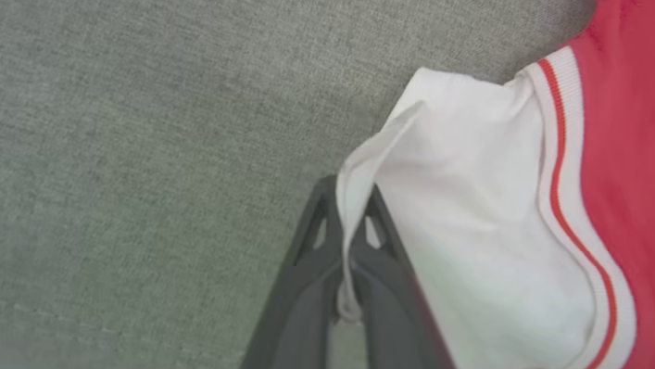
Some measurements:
**Question:** Let me know the depth of point (113, 237).
**Answer:** 144 millimetres.

**Question:** I'm checking: point (160, 83) further than 60 millimetres from the camera? Answer yes or no.
**Answer:** Yes.

**Question:** I want to know how far point (599, 341) is from the camera.
**Answer:** 149 millimetres.

**Question:** Give the 3D distance separating point (108, 88) and point (257, 140).
**Answer:** 47 millimetres.

